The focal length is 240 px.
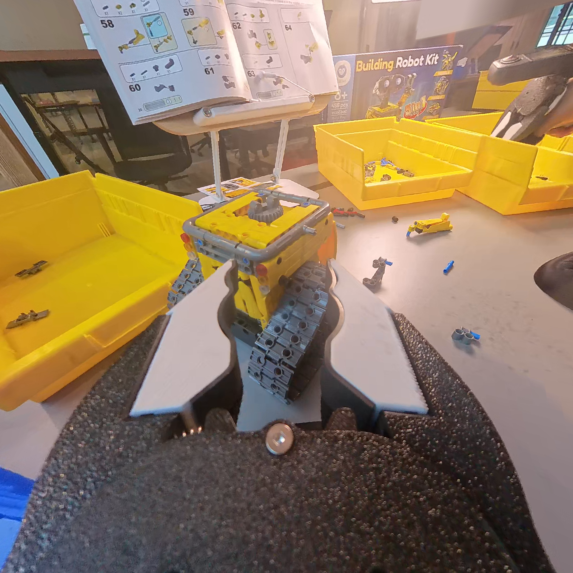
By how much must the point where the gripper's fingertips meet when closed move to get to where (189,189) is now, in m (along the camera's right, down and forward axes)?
(-0.937, -0.923, 2.167)

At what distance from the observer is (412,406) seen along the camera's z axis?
0.063 m

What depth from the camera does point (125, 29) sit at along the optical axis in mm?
285

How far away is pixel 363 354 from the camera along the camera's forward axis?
0.077 metres

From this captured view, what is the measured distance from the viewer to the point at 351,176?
17.25 inches

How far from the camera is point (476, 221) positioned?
15.30 inches

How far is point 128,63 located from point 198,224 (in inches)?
10.88

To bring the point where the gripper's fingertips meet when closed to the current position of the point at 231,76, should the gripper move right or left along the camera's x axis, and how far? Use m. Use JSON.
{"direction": "left", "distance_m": 0.075}

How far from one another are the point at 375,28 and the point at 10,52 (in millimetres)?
1440

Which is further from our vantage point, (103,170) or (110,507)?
(103,170)

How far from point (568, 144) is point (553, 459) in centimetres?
59.8

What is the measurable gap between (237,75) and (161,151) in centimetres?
206.3

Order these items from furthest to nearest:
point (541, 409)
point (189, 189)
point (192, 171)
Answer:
point (192, 171), point (189, 189), point (541, 409)

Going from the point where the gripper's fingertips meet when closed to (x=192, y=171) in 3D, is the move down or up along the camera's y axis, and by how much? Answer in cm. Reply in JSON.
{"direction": "up", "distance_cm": 133.2}

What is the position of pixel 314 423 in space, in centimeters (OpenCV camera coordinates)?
(2.0, 10.0, 17.5)

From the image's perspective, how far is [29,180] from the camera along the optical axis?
1767 millimetres

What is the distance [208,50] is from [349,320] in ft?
1.344

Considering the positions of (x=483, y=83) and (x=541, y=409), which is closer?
(x=541, y=409)

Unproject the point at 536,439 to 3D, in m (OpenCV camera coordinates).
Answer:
(0.170, 0.104, 0.163)

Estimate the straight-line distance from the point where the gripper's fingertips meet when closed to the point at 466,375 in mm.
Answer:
181

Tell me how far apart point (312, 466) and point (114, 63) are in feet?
1.443

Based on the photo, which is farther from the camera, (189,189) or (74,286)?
(189,189)

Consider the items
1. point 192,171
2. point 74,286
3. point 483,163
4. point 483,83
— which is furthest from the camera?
point 192,171

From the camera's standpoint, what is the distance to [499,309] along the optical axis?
250 millimetres

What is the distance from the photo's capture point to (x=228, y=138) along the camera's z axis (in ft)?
6.700

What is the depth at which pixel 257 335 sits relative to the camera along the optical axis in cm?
20.1

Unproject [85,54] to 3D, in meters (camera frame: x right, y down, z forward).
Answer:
(-0.898, -1.037, 1.073)
